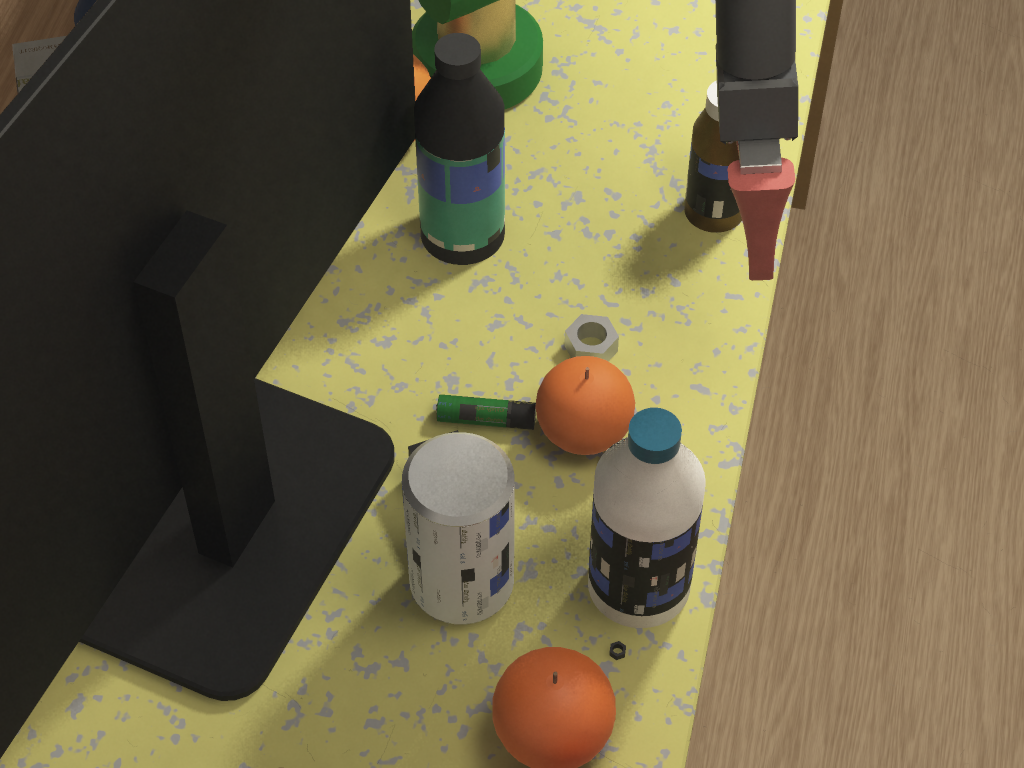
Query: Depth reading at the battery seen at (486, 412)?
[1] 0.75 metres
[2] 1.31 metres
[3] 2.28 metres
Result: 2
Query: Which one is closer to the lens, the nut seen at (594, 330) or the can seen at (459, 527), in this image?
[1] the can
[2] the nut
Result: 1
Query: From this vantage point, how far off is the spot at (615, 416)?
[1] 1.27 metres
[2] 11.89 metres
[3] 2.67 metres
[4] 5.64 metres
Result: 1
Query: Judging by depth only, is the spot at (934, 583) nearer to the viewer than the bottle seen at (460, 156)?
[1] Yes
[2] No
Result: 2
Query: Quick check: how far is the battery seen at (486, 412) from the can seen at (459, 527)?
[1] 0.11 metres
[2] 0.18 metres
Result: 2
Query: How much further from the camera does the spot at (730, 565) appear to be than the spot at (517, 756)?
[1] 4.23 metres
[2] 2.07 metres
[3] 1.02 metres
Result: 3
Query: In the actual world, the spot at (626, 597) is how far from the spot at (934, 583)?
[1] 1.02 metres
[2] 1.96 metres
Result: 1
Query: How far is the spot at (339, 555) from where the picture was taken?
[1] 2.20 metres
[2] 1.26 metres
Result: 2
